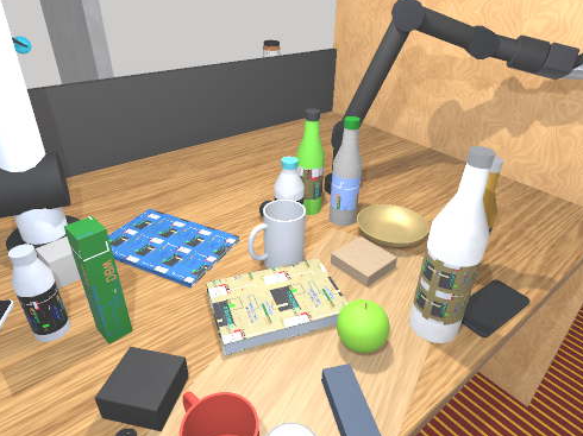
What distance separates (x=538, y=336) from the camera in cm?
120.4

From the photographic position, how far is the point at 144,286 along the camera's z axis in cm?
72.7

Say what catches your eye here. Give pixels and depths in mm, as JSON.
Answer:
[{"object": "bottle", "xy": [346, 176], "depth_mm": 836}, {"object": "phone", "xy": [493, 308], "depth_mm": 685}, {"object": "box", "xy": [363, 260], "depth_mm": 758}, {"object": "book", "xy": [170, 246], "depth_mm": 809}]

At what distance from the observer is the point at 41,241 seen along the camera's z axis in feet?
2.510

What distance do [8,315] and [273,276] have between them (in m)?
0.419

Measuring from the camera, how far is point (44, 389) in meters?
0.558

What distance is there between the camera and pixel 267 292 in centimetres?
68.4

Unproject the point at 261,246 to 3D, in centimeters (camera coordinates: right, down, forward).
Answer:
(-6.0, 5.7, 83.2)

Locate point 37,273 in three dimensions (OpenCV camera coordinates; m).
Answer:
(-0.344, 0.076, 0.573)

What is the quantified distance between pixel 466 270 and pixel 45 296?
0.581 metres

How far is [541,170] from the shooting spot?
1041 mm

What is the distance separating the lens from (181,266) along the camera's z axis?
75.8 cm

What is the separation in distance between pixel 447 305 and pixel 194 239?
0.488 m

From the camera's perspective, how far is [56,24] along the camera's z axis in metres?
1.507

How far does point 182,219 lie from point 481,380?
3.770 feet
